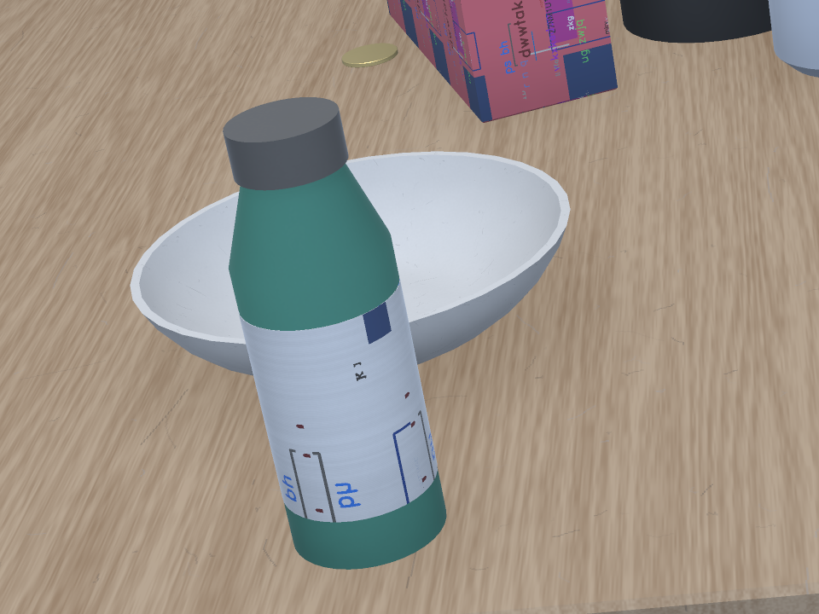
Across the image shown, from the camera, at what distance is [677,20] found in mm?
909

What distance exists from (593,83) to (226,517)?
32.1 centimetres

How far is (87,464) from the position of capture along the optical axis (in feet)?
2.177

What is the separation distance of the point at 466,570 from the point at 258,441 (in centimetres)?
11.0

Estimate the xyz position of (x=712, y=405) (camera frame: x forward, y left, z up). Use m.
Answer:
(0.626, -0.088, -0.029)

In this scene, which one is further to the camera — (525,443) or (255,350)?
(525,443)

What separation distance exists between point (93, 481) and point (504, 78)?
0.287 metres

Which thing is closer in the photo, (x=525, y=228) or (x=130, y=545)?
(x=130, y=545)

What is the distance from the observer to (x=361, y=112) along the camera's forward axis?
2.976ft

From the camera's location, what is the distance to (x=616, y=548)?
567mm

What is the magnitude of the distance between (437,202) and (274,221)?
0.212m

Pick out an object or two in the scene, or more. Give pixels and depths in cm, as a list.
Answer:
- bottle (329, 342): 55.2 cm

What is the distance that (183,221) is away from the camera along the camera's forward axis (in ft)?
2.428

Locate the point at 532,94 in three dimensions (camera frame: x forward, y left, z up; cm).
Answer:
(86.8, -4.9, 8.5)

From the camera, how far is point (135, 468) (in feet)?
2.151

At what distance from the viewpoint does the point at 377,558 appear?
1.900 ft

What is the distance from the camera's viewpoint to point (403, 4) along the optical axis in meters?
0.975

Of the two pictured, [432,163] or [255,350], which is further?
[432,163]
